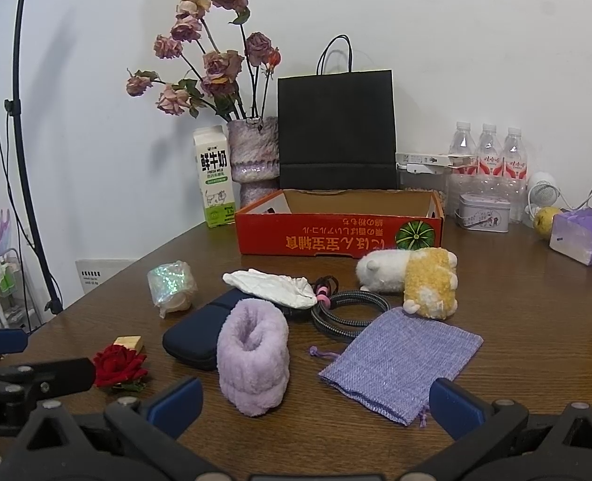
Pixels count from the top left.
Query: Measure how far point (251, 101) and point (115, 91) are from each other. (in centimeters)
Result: The distance is about 49.4 centimeters.
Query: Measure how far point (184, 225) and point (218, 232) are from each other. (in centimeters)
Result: The distance is about 32.9 centimeters.
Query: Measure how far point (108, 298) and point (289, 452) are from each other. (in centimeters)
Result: The distance is about 39.4 centimeters.
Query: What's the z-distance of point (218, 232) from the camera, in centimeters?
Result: The camera is 74.0 centimeters from point (218, 232).
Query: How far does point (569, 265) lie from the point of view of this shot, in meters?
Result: Around 0.452 meters.
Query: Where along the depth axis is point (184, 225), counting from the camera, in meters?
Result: Maybe 1.020 meters.
